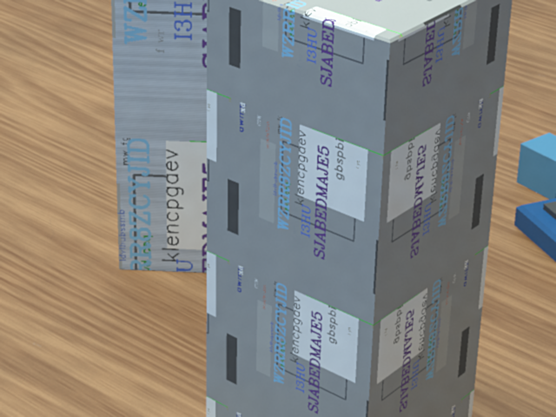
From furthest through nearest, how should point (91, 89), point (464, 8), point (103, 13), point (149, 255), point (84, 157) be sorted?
point (103, 13) > point (91, 89) > point (84, 157) > point (149, 255) > point (464, 8)

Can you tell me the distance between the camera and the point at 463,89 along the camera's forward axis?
1.791ft

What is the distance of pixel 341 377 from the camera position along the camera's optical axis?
569 millimetres

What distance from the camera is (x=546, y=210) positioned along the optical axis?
31.46 inches

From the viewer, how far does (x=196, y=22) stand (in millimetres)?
707

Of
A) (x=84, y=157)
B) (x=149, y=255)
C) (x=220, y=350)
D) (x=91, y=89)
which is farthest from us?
(x=91, y=89)

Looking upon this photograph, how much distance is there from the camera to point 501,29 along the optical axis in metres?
0.553

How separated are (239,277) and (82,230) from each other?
23.3 cm

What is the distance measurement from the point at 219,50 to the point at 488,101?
95 millimetres

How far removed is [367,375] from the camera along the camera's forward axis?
0.561 m

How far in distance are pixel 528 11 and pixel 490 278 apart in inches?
13.53

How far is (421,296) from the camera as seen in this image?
57.1cm

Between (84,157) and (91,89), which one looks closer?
(84,157)

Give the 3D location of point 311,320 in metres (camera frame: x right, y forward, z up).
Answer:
(0.012, 0.569, -0.039)

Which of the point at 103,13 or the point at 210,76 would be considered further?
the point at 103,13

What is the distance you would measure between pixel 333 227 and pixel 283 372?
7.0 cm

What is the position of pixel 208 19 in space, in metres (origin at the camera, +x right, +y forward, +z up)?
(-0.023, 0.547, 0.063)

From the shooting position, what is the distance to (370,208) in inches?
20.91

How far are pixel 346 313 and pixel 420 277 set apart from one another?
0.030 m

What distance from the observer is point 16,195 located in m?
0.832

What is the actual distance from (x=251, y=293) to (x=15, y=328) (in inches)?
7.01

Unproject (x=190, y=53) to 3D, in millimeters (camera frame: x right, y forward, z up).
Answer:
(-38, 714, 68)

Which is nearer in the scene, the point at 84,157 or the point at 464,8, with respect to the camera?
the point at 464,8
